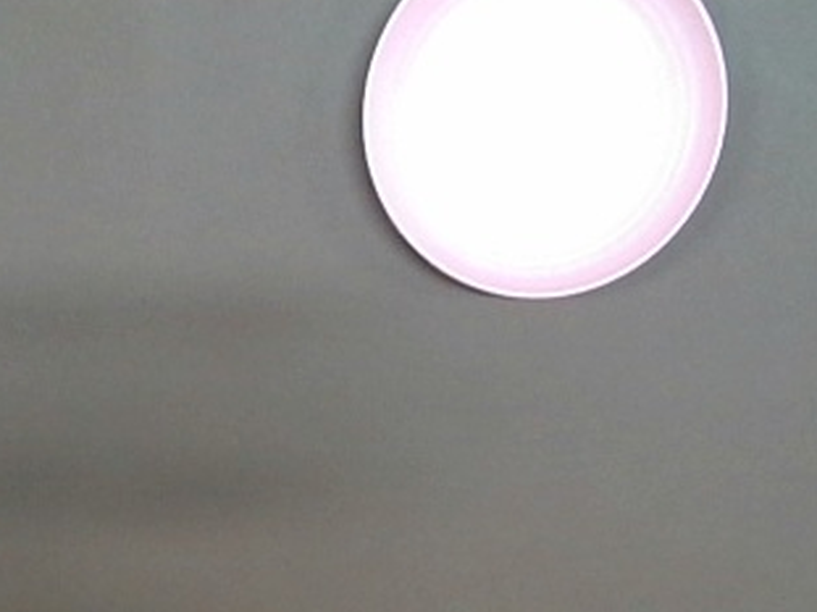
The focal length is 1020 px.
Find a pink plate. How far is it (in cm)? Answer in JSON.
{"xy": [547, 69], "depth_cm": 56.2}
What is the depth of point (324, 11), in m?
0.564
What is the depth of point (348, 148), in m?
0.585
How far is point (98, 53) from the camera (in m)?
0.575
